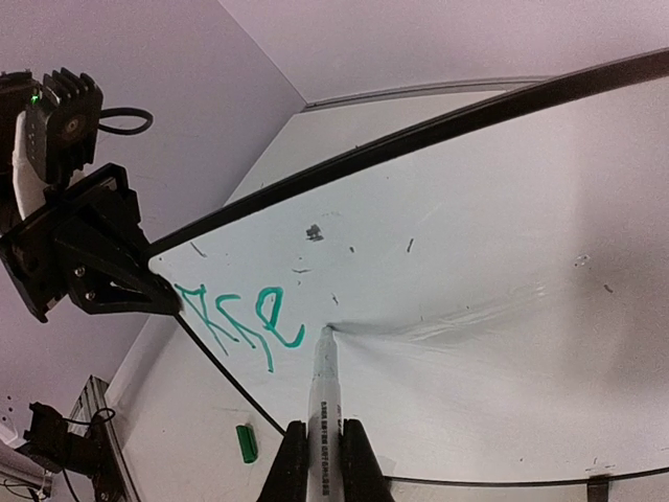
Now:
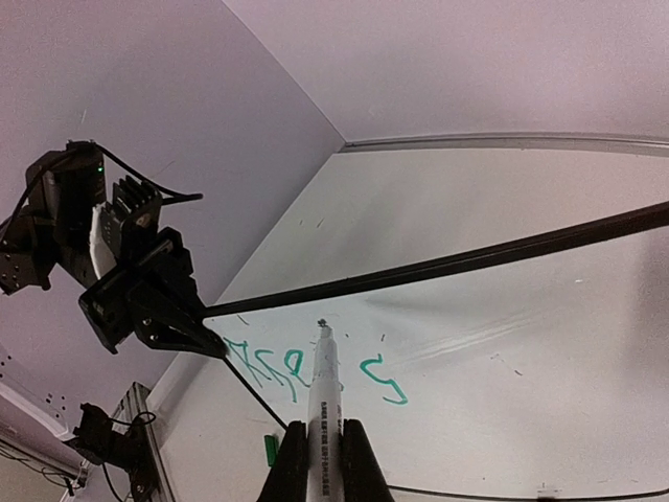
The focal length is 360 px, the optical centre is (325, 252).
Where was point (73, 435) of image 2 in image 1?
[24, 440]
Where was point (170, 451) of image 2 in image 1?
[134, 451]
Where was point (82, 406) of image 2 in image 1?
[31, 406]
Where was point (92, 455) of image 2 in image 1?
[48, 462]
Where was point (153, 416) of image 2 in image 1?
[112, 413]
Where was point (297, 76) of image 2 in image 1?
[252, 33]
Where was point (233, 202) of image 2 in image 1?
[186, 169]
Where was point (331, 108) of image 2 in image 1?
[290, 65]
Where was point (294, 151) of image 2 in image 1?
[250, 112]
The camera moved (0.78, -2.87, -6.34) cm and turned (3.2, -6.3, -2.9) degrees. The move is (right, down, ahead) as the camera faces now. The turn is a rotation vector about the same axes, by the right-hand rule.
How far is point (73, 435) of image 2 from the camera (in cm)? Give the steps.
In image 1: (24, 440)
Lens distortion: too large to triangulate
Estimated depth ≈ 41.8 cm
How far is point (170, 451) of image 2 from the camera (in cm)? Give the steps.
In image 1: (134, 451)
Lens distortion: too large to triangulate
Estimated depth ≈ 51.0 cm
